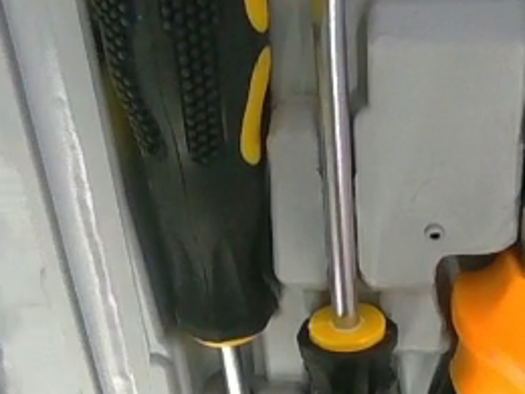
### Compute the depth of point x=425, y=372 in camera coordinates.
14.3 centimeters

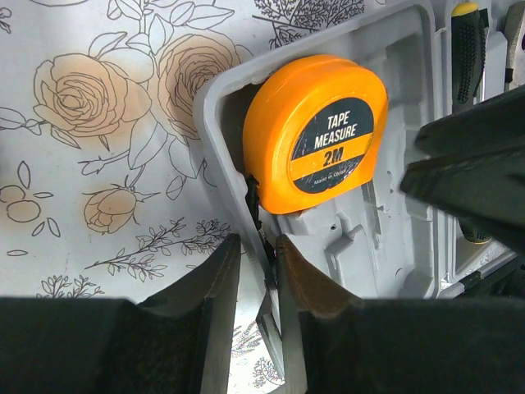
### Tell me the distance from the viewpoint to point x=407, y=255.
22.2 centimeters

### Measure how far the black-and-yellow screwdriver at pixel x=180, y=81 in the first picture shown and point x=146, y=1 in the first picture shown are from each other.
1.2 centimeters

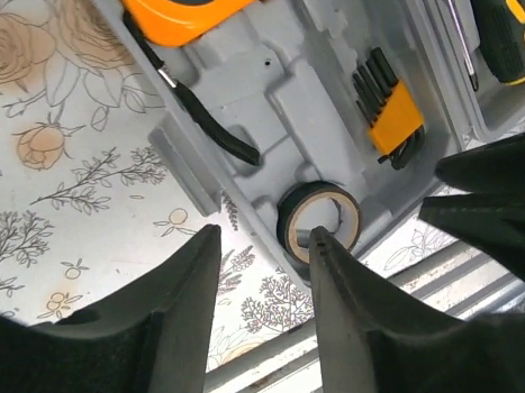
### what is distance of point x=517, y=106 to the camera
24.4 centimeters

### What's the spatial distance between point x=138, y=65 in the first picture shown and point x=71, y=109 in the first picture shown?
2.2 centimeters

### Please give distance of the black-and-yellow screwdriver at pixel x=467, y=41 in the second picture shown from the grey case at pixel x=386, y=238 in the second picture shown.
11.3 centimeters

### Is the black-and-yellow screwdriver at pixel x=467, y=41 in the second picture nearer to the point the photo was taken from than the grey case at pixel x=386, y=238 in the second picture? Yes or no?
yes

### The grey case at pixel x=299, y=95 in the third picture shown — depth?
19.5 centimeters

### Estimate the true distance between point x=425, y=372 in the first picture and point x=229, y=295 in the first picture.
4.0 centimeters

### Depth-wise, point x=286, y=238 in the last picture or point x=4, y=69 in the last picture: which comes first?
point x=4, y=69 in the last picture

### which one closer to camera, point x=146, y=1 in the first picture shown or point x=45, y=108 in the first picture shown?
point x=146, y=1 in the first picture shown

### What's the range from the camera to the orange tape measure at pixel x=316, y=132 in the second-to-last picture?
11.1 centimeters

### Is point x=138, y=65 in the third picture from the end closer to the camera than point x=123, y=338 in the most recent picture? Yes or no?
no

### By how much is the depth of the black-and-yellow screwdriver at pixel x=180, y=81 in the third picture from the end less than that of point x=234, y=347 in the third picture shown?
12.3 centimeters

